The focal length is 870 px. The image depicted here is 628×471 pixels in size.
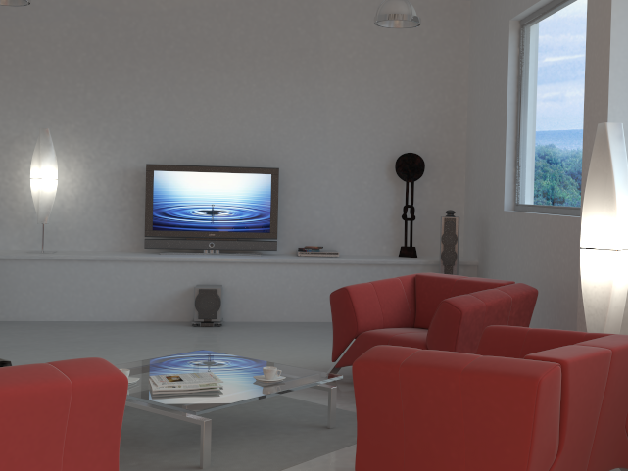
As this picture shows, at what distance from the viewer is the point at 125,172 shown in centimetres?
929

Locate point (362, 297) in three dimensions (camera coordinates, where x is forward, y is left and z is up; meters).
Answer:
(6.08, -0.34, -0.43)

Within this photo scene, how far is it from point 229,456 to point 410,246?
17.2 feet

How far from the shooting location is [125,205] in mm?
9320

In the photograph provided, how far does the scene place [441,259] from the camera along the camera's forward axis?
8669 millimetres

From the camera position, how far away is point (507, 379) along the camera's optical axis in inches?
124

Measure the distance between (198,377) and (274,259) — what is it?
13.5 ft

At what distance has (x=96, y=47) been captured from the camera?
9207 mm

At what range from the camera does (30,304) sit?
28.6 ft

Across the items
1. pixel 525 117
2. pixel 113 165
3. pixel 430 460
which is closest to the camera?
pixel 430 460

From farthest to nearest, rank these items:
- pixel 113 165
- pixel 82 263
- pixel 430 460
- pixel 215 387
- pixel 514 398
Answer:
pixel 113 165, pixel 82 263, pixel 215 387, pixel 430 460, pixel 514 398

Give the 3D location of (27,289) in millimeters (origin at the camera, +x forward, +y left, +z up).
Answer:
(8699, 2759, -517)

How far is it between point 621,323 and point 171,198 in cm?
536

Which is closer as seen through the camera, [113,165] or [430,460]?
[430,460]

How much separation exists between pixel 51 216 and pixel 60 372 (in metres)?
6.38

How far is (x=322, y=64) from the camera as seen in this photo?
9.40 meters

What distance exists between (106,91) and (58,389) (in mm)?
6585

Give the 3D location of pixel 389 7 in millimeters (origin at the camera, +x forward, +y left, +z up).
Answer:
(6816, -597, 1810)

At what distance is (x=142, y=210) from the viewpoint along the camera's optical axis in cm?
933

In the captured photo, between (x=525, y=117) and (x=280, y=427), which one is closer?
(x=280, y=427)

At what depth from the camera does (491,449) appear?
3.25m

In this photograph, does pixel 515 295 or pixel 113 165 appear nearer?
pixel 515 295

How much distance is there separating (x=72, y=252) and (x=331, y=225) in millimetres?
2680
